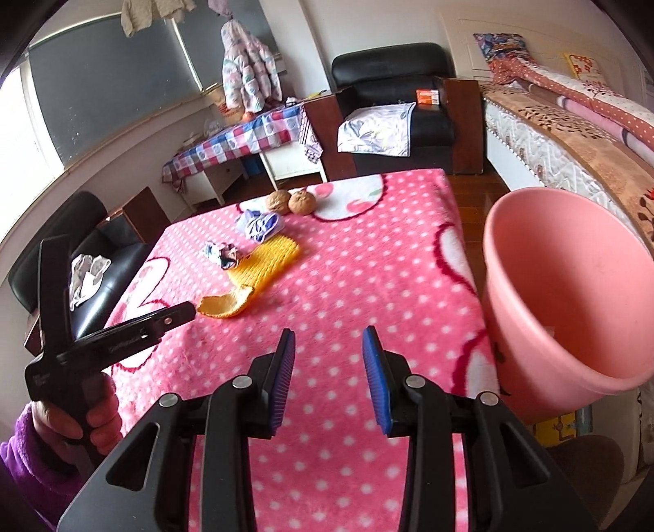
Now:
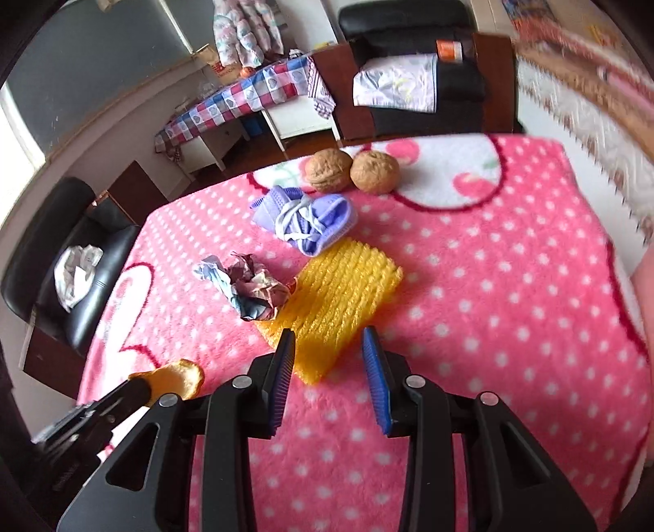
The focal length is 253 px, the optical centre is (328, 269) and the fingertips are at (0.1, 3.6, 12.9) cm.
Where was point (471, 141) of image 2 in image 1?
[367, 179]
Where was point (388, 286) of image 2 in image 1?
[291, 254]
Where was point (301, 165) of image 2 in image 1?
[266, 199]
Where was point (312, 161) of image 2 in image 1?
[270, 196]
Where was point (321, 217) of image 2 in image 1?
[265, 224]
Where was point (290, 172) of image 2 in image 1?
[260, 203]
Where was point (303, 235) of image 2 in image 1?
[256, 233]
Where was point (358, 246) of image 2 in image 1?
[282, 237]
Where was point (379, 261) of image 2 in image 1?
[289, 243]
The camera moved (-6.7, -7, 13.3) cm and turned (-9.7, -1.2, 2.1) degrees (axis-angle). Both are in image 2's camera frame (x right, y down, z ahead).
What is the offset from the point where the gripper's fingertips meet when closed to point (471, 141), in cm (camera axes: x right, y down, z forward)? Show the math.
Match in image 1: (367, 179)
Lens distortion: too large to triangulate
Depth: about 17.4 cm
Right of the camera: about 12.5 cm
Down from the camera: about -11.3 cm
From the fingertips = (right, down, depth) - fingertips = (12.5, -11.3, 17.4) - (0.1, 3.6, 12.9) = (12.4, -14.9, 4.5) cm
If I closed now, would that point be between the fingertips? no
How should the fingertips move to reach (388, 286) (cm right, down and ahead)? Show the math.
Match in image 1: (291, 254)
Lens distortion: small
Without the rotation = (291, 254) rotated by (9.7, 1.2, -2.1) degrees = (294, 212)
Shift in x = 294 - 388 = -94 px
Pixels from centre = 294 - 328 = -34 px
Depth = (focal length * move right - pixels from centre * move ahead) / shift = (253 * (-6.7) - (-34) * 13.3) / (-94) = (-1695.1 - (-452.2)) / (-94) = -1242.9 / (-94) = 13.2 cm
Right of the camera = (x - centre x) * depth / focal length = (388 - 328) * 13.2 / 253 = 3.1 cm
Down from the camera = (y - centre y) * depth / focal length = (286 - 269) * 13.2 / 253 = 0.9 cm
From the fingertips = (right, down, depth) - fingertips = (3.1, 0.9, 13.2) - (0.1, 3.6, 12.9) = (3.0, -2.7, 0.3) cm
If I closed now, would that point be between the fingertips? no
